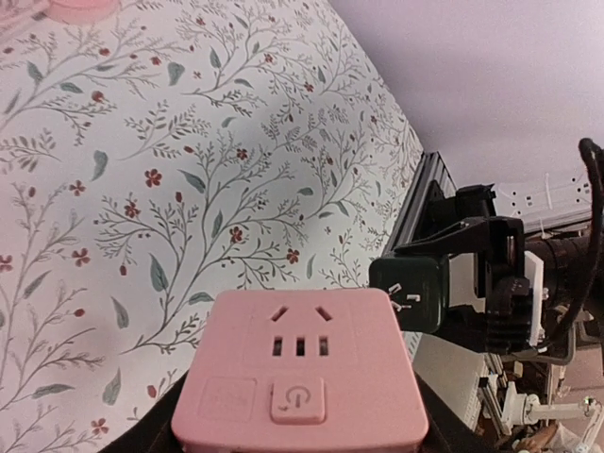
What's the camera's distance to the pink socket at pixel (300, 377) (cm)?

Close to 7.3 cm.

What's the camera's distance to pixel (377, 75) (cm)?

Close to 61.7 cm.

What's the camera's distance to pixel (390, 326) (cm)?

Close to 9.1 cm.

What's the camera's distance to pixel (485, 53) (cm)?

Close to 53.3 cm.

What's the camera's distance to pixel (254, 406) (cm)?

Close to 6.6 cm.

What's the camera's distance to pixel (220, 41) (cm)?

Close to 34.5 cm.

